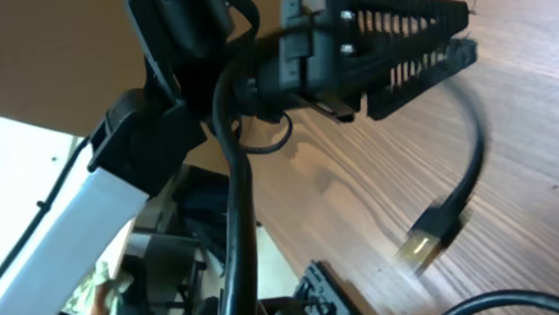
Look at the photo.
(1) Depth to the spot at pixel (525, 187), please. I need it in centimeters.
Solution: Around 44.4 centimeters.
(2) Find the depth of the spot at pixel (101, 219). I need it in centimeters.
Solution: Around 29.9 centimeters.
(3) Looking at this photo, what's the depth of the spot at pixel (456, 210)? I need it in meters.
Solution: Roughly 0.500 meters.
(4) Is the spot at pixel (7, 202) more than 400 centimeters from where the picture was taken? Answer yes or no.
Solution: No
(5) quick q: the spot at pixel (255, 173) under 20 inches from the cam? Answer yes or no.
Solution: No
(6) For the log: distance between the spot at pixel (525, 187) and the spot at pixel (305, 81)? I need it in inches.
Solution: About 12.2 inches, straight-line.
